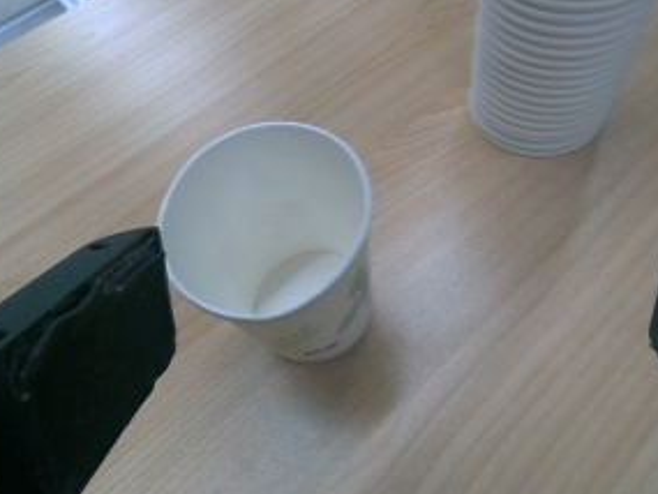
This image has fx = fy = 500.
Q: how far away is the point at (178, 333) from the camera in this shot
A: I'd say 24 centimetres.
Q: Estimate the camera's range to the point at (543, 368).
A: It's roughly 20 centimetres from the lens.
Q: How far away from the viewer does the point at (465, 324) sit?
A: Depth: 21 centimetres.
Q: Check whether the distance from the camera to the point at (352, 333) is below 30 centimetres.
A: Yep
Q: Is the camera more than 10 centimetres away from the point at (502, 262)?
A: Yep
